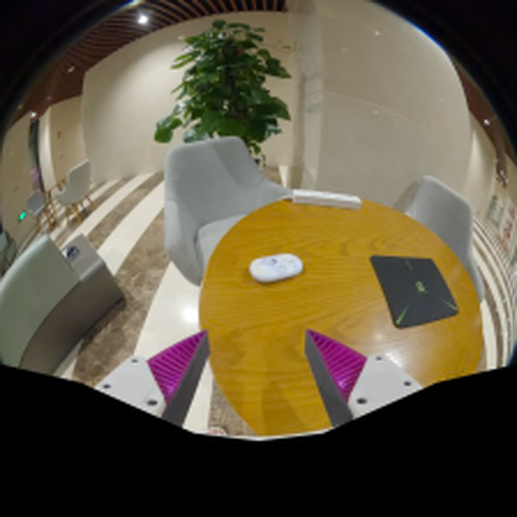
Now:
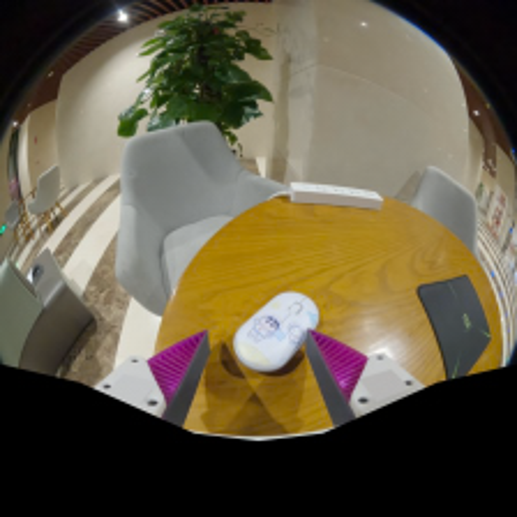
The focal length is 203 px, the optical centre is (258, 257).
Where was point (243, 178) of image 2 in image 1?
[264, 185]
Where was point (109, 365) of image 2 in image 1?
[134, 337]
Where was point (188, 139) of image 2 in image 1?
[220, 151]
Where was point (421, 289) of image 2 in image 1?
[373, 258]
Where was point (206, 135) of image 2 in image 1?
[235, 148]
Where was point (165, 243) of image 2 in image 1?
[199, 232]
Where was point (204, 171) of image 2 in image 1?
[232, 178]
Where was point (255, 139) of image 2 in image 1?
[277, 150]
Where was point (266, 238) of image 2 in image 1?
[272, 223]
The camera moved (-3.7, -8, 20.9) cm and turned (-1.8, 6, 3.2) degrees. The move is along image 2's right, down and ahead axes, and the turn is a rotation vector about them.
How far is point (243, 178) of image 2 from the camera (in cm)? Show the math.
Match in image 1: (264, 185)
Lens distortion: small
Without the rotation = (264, 185) rotated by (1.8, -6, -3.2) degrees = (238, 178)
Disparity in x = 238 - 243 = -5 px, too small to triangulate
Estimated depth ~ 88.1 cm
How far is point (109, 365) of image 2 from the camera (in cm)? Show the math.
Match in image 1: (134, 337)
Lens distortion: too large to triangulate
Estimated depth ~ 73.8 cm
